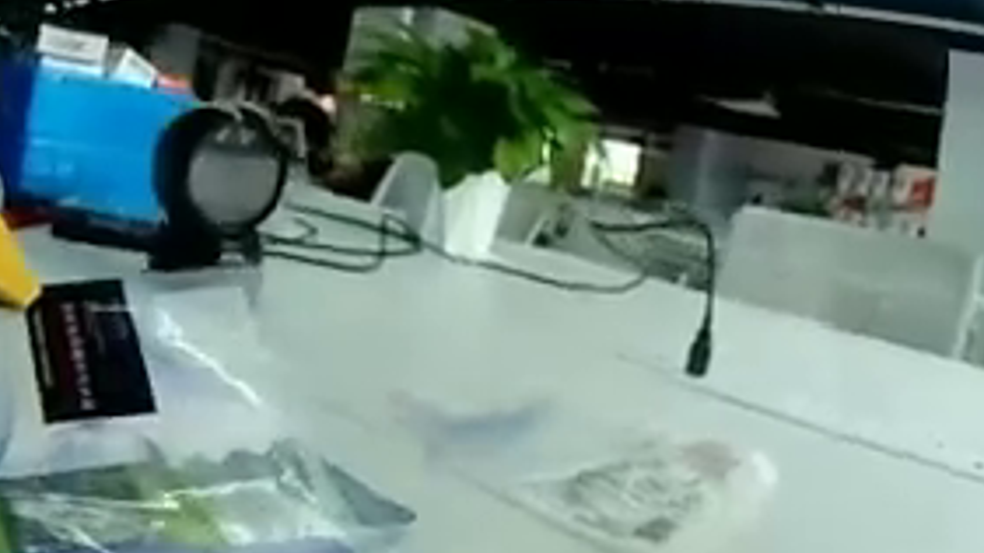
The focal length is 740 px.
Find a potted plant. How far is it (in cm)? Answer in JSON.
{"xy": [470, 106], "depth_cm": 95.8}
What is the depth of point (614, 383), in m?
0.491
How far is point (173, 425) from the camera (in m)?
0.220
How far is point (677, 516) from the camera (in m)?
0.287
